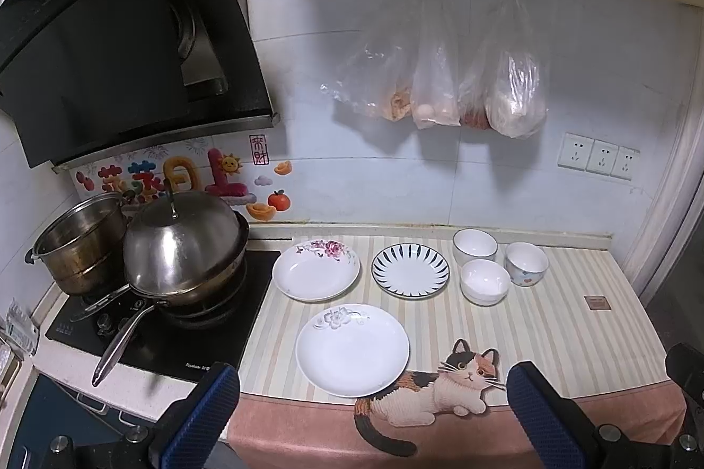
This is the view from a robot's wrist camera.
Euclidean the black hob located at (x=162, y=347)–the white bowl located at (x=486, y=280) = 75.1 centimeters.
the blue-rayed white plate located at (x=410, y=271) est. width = 18.4 centimeters.
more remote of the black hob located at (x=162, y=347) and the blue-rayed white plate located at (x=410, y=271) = The blue-rayed white plate.
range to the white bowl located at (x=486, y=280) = 71.6 centimeters.
